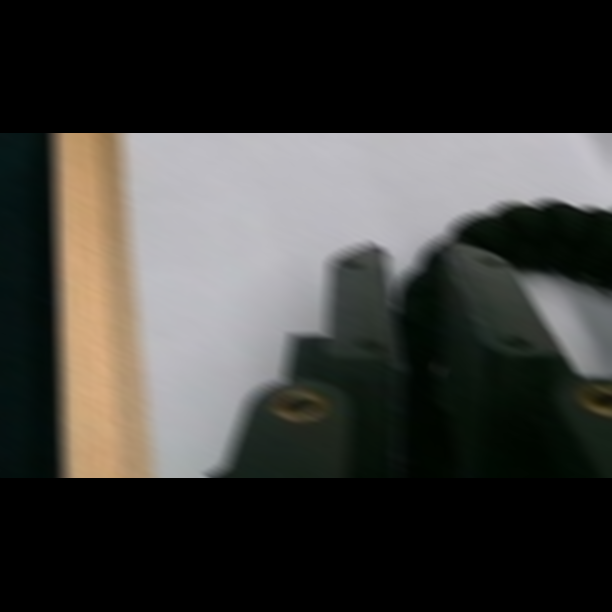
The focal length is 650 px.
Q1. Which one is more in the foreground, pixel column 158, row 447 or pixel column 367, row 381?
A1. pixel column 367, row 381

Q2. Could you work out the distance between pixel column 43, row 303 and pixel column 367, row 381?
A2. approx. 15.5 cm

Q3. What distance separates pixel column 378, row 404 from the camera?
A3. approx. 7.1 cm

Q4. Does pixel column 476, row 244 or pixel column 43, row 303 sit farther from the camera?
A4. pixel column 43, row 303

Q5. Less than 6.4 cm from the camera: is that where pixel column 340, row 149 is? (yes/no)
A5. no

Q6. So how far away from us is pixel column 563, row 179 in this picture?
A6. approx. 12.9 cm

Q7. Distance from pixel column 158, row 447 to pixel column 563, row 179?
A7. approx. 9.4 cm

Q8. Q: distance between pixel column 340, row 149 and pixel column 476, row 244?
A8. approx. 5.0 cm

